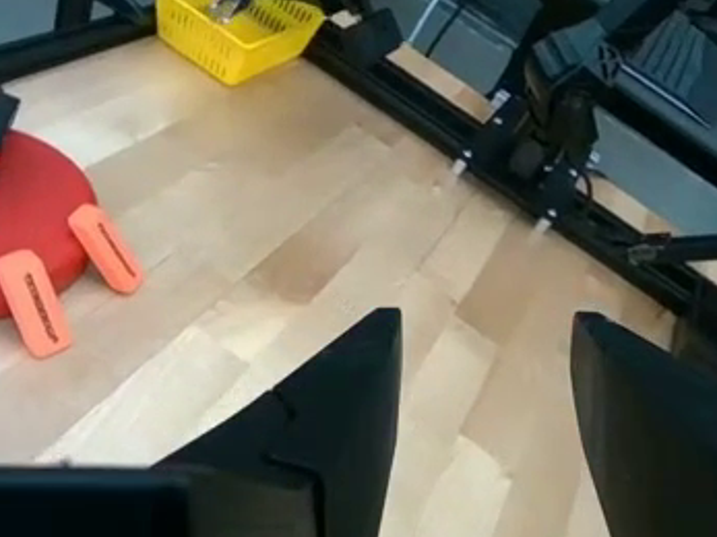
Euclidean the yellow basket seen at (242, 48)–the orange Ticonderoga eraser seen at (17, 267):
0.30 m
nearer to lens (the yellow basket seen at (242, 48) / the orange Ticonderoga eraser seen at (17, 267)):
The orange Ticonderoga eraser
